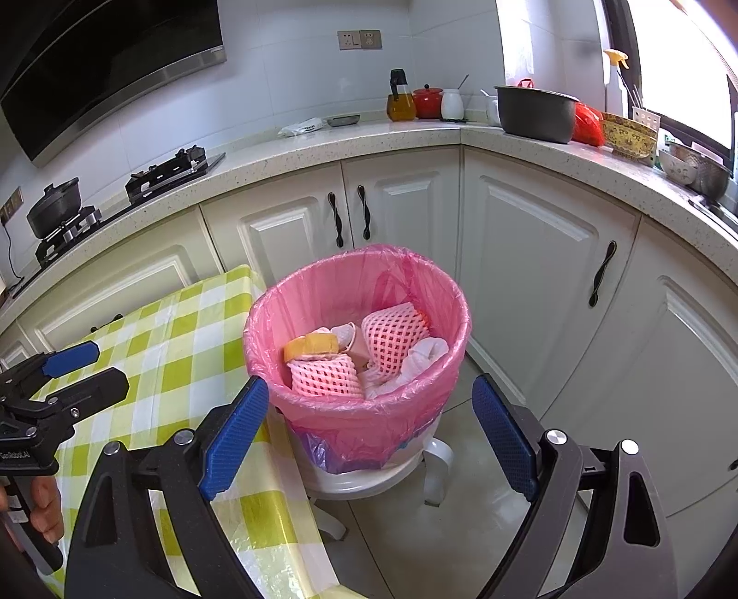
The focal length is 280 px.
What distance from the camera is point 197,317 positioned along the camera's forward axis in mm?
428

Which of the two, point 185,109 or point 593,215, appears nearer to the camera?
point 593,215

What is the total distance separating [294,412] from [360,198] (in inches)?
18.92

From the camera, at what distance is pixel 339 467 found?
0.240 metres

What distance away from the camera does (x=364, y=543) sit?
22.26 inches

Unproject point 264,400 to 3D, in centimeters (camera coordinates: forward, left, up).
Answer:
(11.0, 4.5, -4.0)

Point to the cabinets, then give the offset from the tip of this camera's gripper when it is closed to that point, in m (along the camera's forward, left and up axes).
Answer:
(531,258), offset (0.388, -0.331, 0.131)

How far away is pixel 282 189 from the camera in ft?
1.650

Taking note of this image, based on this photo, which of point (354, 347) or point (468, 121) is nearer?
point (354, 347)

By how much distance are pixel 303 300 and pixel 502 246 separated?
0.464m

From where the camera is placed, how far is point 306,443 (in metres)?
0.259

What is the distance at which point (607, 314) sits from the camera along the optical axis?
366mm

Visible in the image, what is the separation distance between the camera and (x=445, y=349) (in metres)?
0.311

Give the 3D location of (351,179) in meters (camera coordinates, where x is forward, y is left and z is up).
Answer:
(0.546, 0.039, 0.257)

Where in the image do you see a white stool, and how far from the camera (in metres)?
(369, 479), 0.341 metres

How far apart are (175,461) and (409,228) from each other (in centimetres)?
67.1

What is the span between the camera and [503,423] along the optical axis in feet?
0.272

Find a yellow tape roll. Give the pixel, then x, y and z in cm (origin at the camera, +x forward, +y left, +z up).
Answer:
[312,346], at (32.1, 6.7, -4.8)

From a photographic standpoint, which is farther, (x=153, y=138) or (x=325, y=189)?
(x=153, y=138)

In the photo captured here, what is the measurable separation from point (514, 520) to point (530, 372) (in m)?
0.438
